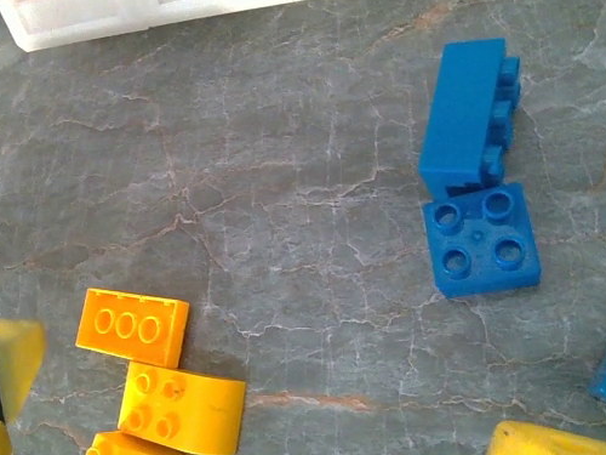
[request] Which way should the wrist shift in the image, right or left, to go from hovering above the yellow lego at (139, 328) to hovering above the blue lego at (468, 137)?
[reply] right
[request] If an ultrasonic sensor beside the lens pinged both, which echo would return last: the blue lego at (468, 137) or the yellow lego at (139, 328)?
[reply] the yellow lego
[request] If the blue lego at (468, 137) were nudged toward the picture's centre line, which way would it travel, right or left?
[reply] left
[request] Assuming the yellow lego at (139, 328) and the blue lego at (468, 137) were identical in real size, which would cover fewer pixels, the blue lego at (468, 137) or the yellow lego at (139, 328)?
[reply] the yellow lego
